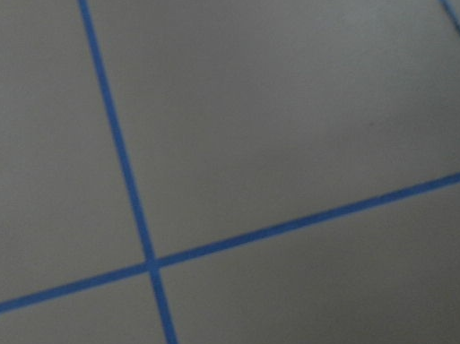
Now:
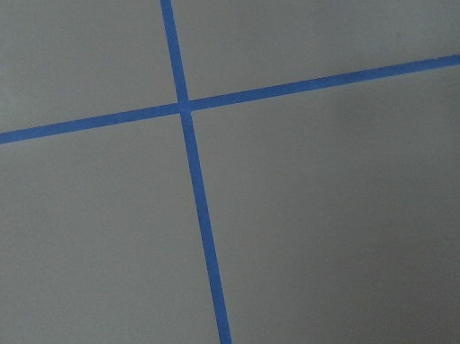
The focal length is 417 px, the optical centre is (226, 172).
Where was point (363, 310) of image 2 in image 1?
out of view
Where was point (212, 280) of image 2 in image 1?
out of view
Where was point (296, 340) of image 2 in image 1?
out of view
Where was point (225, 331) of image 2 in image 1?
out of view
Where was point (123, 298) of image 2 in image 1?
out of view
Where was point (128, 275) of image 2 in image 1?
out of view
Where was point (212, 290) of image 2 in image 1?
out of view
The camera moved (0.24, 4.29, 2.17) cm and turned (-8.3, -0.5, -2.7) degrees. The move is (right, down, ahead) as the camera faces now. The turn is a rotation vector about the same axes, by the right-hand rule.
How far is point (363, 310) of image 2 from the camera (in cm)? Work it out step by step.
In image 1: out of view, so can't triangulate
Depth ≈ 36.6 cm
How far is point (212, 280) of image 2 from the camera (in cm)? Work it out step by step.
In image 1: out of view, so can't triangulate
Depth ≈ 36.8 cm
